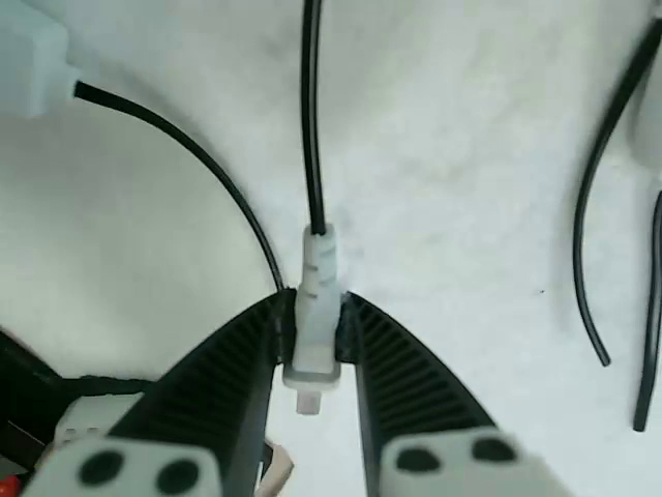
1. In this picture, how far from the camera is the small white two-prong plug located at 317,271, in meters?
around 0.12 m
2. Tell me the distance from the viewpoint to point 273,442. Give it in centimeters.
around 23 cm
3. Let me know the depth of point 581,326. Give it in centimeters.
around 19 cm
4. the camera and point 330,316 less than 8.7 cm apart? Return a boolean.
false
